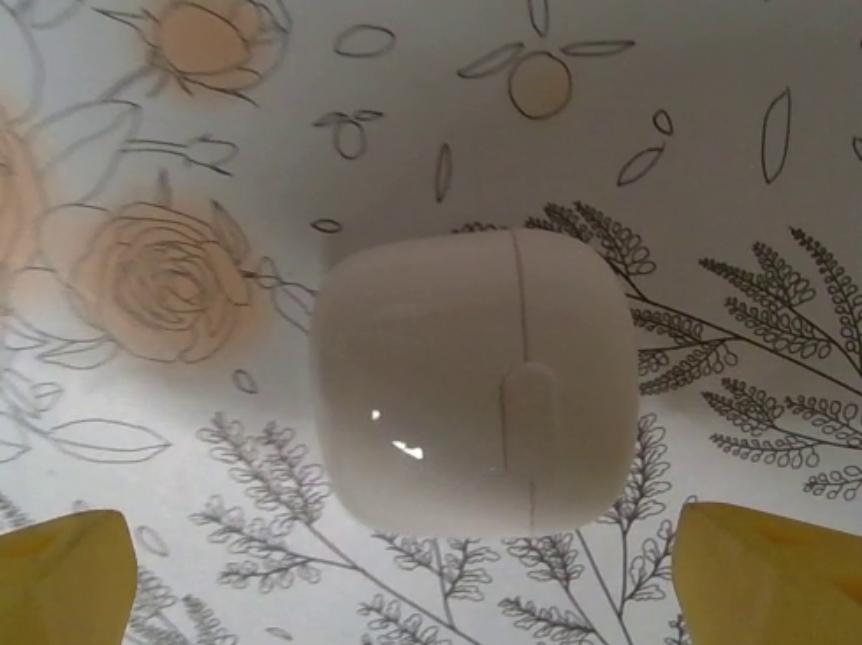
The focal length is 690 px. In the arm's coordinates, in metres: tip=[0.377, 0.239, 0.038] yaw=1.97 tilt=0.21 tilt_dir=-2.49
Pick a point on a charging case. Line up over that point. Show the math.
Charging case: pixel (475, 380)
Where the gripper would land: (405, 522)
Offset right in the picture ~ 0.009 m
Offset up in the picture ~ 0.022 m
Picture right, in the arm's axes = (cos(yaw), sin(yaw)) = (cos(1.97), sin(1.97)) = (-0.389, 0.921)
Picture up, in the arm's axes = (-sin(yaw), cos(yaw)) = (-0.921, -0.389)
Move = offset right * picture right + offset up * picture up = 0.009 * (-0.389, 0.921) + 0.022 * (-0.921, -0.389) = (-0.024, 0.000) m
New position = tip + move = (0.377, 0.239) + (-0.024, 0.000) = (0.353, 0.239) m
Distance to move = sqrt((-0.024)**2 + 0.000**2) = 0.024 m
Lined up already (within 0.02 m)? 0.024 >= 0.02, so no
